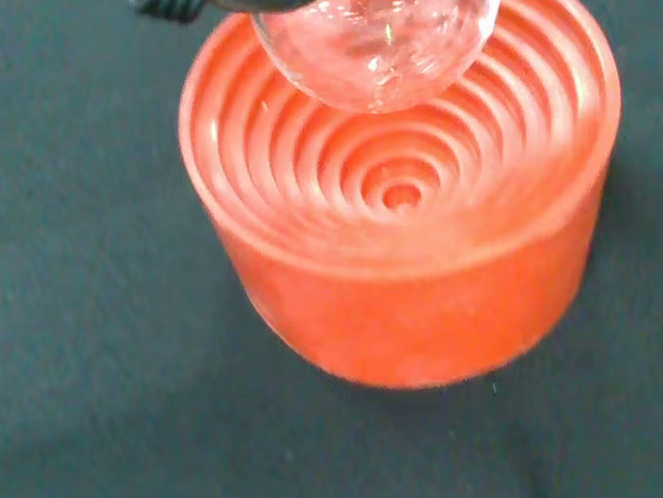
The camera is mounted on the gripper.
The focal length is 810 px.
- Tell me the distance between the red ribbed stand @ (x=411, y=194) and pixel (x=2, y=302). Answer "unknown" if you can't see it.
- Straight-line distance, the red ribbed stand @ (x=411, y=194) to pixel (x=2, y=302): 11.5 cm.
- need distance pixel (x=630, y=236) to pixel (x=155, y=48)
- A string stretched from pixel (x=630, y=236) to pixel (x=155, y=48) would measure 16.0 cm.
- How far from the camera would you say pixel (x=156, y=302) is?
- From the lens, pixel (x=156, y=302) is about 21.6 cm away.
